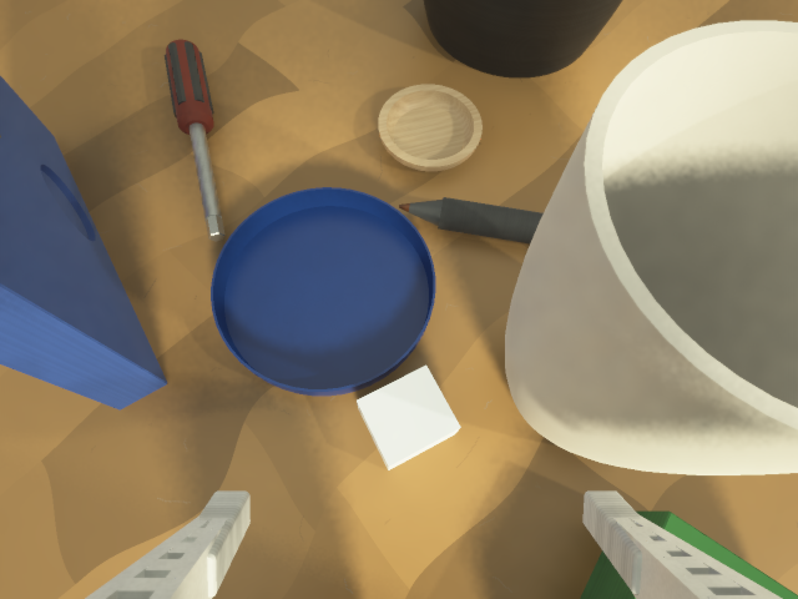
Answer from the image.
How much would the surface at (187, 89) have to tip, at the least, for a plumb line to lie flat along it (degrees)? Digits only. 82
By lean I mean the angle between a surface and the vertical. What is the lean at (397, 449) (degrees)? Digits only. 90
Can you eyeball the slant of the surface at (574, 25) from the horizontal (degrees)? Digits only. 82
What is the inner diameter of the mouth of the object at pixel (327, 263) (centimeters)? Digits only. 9.4
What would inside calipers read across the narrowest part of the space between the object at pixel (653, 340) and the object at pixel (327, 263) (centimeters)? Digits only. 3.3
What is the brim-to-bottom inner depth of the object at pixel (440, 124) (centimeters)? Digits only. 0.8
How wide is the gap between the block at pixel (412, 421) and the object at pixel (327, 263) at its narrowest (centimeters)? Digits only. 0.5
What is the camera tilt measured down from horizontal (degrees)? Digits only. 67
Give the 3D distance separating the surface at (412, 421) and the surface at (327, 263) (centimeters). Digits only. 8.5
